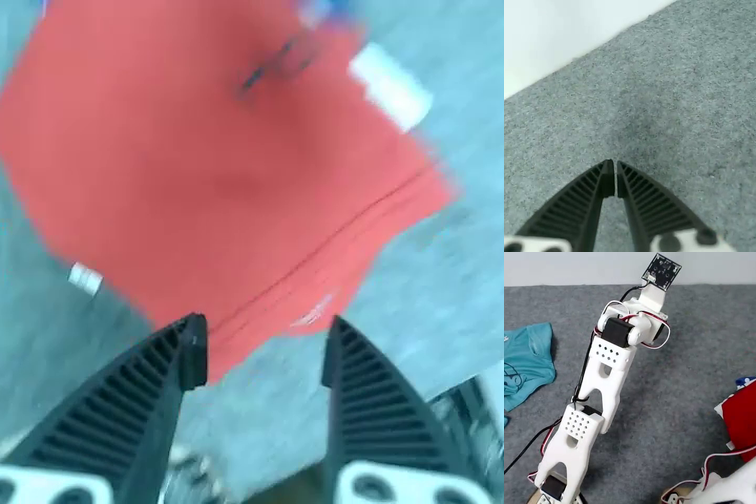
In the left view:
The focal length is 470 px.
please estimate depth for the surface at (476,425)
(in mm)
around 1150 millimeters
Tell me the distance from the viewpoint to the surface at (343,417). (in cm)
around 9.3 centimeters
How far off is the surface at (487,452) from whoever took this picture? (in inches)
around 44.3 inches
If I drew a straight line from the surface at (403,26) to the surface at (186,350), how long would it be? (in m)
around 0.263 meters
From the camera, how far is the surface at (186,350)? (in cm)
around 11.7 centimeters
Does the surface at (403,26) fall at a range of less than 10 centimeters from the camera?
no
